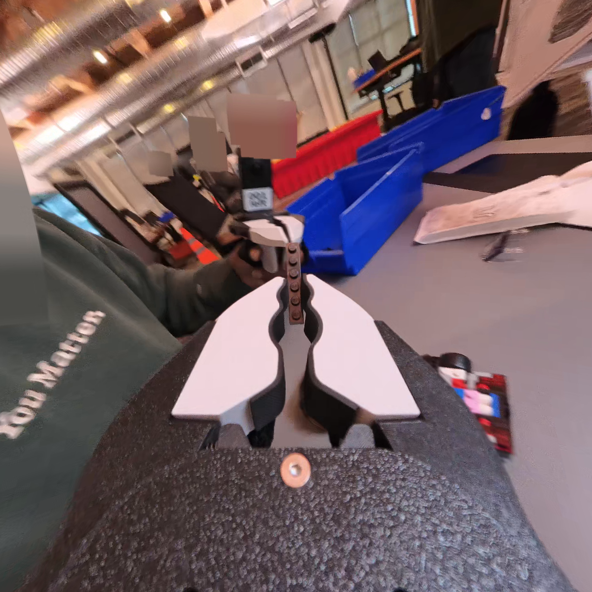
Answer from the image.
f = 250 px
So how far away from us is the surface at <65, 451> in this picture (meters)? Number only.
0.19
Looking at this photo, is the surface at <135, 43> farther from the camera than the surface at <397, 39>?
no
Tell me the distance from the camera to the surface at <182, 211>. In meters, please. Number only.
1.06
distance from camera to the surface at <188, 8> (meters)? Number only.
3.82
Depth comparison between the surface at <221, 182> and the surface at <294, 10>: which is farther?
surface at <294, 10>
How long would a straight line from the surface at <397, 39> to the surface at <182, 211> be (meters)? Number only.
6.46
